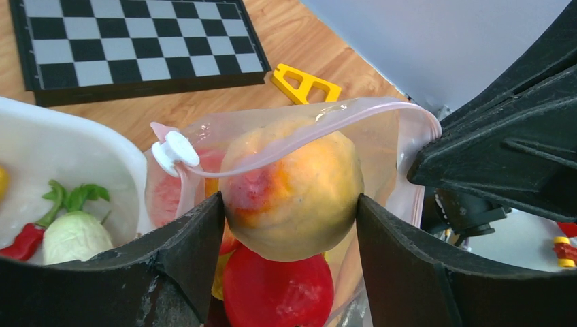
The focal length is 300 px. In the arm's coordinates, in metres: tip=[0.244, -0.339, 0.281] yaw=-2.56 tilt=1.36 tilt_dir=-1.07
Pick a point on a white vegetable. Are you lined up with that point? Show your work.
White vegetable: pixel (77, 238)
Where the gripper would land if it went straight down: (291, 200)
Offset right in the image ≈ -0.139 m
Offset up in the image ≈ 0.007 m, ignoring height (the point only appears below the landing spot because of the viewpoint)
Image right, in the arm's axes = (cos(yaw), sin(yaw)) = (cos(-2.56), sin(-2.56)) = (-0.836, -0.549)
Image up, in the arm's axes = (-sin(yaw), cos(yaw)) = (0.549, -0.836)
Move = offset right * image right + offset up * image up = -0.139 * (-0.836, -0.549) + 0.007 * (0.549, -0.836) = (0.120, 0.070) m
Target = tip + move = (0.244, -0.339) + (0.120, 0.070) = (0.364, -0.269) m
Length of the move = sqrt(0.120^2 + 0.070^2) = 0.139 m
Lined up (within 0.02 m)? 0.139 >= 0.02, so no
